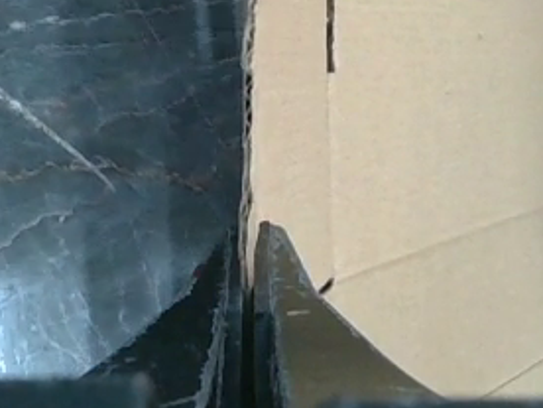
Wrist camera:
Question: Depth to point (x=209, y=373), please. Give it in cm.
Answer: 8.3 cm

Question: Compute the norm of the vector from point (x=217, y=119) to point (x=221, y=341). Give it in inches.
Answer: 5.8 in

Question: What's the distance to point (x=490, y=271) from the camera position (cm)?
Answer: 30.9 cm

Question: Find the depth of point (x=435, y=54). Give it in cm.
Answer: 27.5 cm

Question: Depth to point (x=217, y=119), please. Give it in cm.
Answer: 23.4 cm

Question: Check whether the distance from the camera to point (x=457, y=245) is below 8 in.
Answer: no

